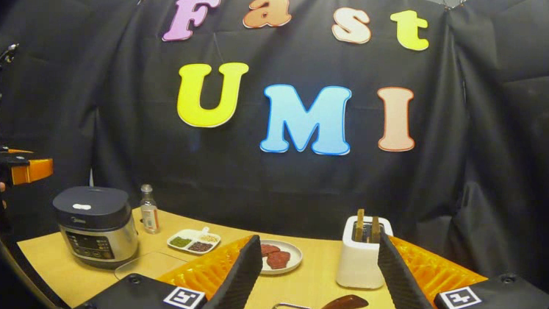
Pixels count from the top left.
What's the z-distance of the spot at pixel [191, 66] from the camera in cm?
95.3 centimeters

What's the z-distance of the spot at pixel [168, 138] from the camera in cm?
99.2 centimeters

What's the z-distance of the spot at pixel [133, 64] from the camera in cm?
97.4 centimeters

What's the z-distance of the spot at pixel [297, 271] from the camera in cm?
57.6 centimeters

What's the z-distance of the spot at pixel [439, 215] from the camera in cm?
77.6 centimeters

What's the z-distance of the spot at pixel [299, 283] from the camera in cm?
51.4 centimeters

Can you tell if the spot at pixel [208, 270] is more than 6 centimeters away from the camera? Reply YES or NO.
YES

